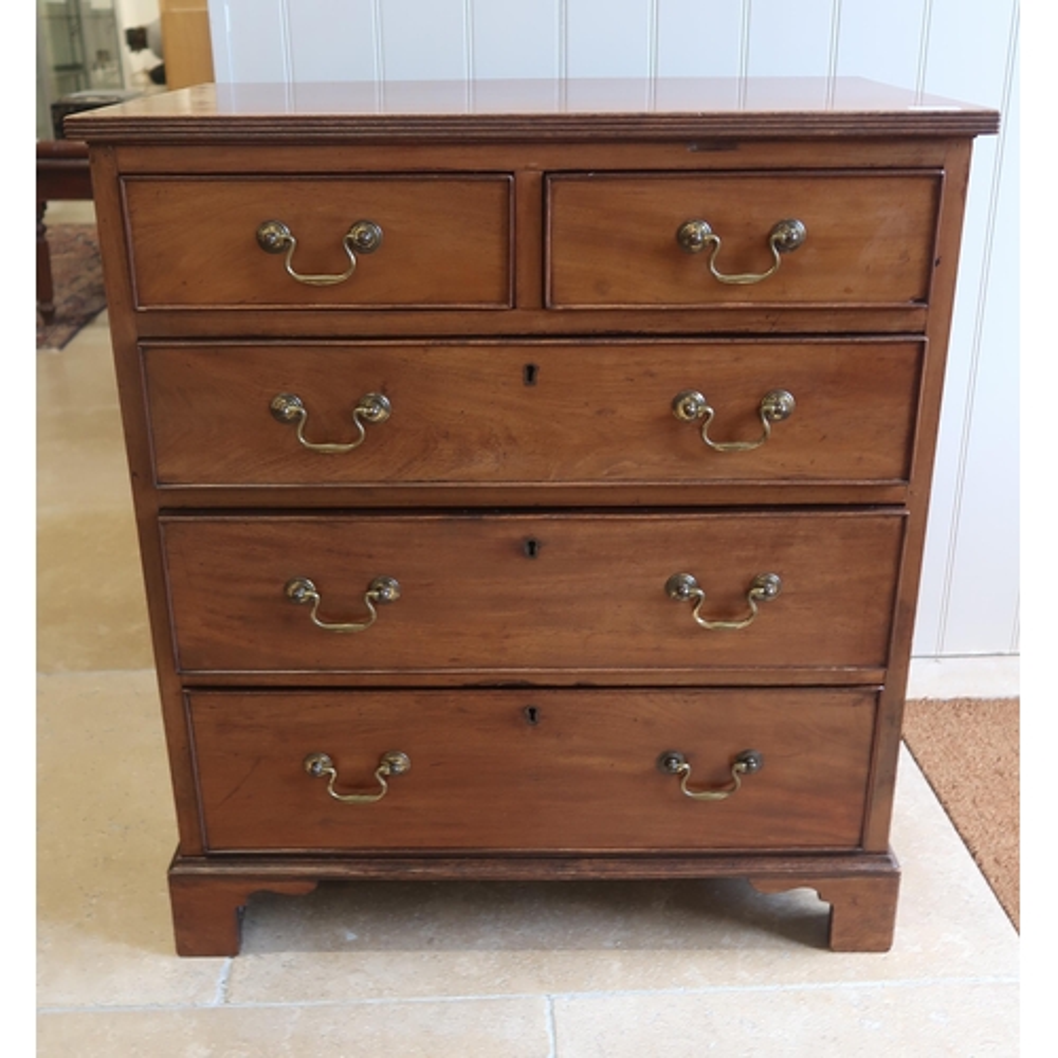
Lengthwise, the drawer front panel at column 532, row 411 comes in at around 2.3 ft.
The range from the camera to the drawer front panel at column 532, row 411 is 5.6 ft.
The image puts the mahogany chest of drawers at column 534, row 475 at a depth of 5.7 ft.
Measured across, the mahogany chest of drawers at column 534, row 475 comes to 3.2 ft.
